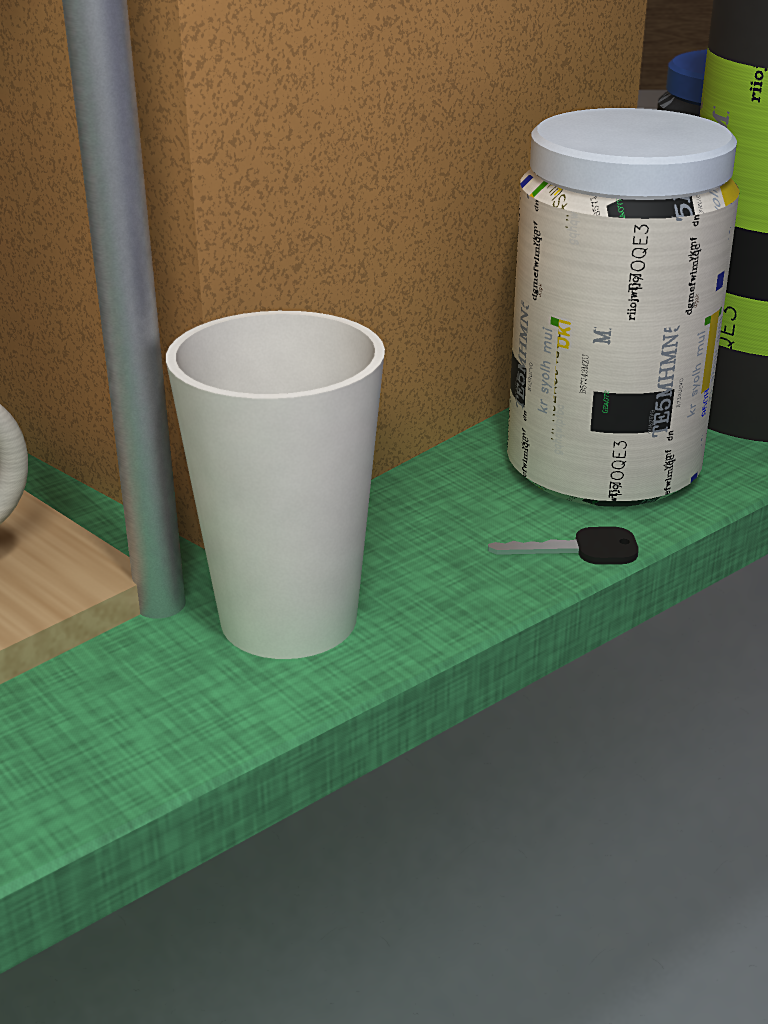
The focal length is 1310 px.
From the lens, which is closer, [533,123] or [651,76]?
[533,123]

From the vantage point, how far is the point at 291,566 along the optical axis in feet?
1.357

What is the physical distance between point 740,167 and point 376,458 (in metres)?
0.186

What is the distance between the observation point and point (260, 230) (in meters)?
0.448

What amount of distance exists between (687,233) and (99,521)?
24.7 centimetres

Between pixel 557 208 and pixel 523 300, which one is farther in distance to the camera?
pixel 523 300

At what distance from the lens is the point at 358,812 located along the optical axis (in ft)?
4.127

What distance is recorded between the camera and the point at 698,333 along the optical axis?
48.8cm

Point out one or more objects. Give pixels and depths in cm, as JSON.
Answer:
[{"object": "key", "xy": [585, 544], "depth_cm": 49.2}, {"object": "jar", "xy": [619, 302], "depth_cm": 47.3}]

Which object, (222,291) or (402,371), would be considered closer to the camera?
(222,291)

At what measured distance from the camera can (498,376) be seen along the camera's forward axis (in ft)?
1.922

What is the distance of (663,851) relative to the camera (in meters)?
1.212

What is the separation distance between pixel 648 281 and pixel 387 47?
124mm

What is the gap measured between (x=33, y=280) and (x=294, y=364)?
13.2 cm

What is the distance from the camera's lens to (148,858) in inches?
14.93

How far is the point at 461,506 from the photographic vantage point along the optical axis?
1.716 ft

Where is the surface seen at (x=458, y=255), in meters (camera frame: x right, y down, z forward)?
(0.030, -0.104, 0.534)

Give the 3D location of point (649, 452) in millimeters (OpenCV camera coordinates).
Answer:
(102, -23, 505)
